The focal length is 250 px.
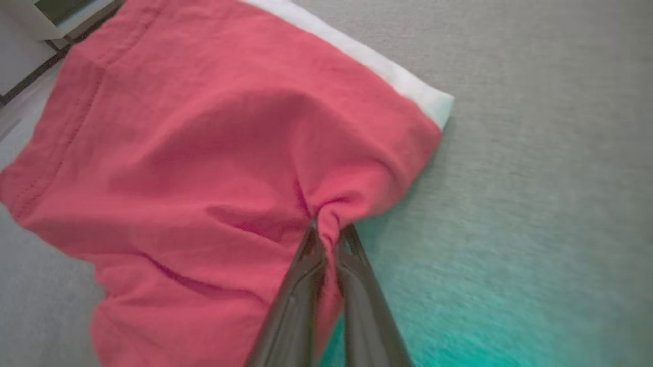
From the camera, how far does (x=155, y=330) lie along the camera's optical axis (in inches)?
3.32

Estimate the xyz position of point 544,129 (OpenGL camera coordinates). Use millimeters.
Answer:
(96, 33, -108)

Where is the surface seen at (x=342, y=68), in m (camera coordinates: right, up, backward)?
(0.006, 0.055, -0.101)

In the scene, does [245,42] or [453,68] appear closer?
[245,42]

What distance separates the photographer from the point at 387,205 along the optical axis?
95mm

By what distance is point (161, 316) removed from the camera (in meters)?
0.086

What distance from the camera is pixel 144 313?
86mm

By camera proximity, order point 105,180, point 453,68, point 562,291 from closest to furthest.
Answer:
1. point 562,291
2. point 105,180
3. point 453,68

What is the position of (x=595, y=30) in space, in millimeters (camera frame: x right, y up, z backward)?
(153, 99, -131)

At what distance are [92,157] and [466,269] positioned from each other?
0.160 m

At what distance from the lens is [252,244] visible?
0.299ft

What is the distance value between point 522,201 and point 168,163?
0.140 meters

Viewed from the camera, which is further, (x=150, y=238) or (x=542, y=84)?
(x=542, y=84)

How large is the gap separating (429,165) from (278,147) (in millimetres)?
67

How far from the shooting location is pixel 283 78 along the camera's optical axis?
3.83 inches

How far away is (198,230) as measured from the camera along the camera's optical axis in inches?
3.55

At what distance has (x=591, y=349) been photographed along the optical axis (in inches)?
2.85

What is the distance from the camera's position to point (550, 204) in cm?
9.3

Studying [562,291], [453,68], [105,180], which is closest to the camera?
[562,291]

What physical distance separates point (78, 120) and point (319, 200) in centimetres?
11.2

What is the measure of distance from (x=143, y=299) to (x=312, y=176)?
0.075 meters

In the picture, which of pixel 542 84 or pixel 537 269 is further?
pixel 542 84

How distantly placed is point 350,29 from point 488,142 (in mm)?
138
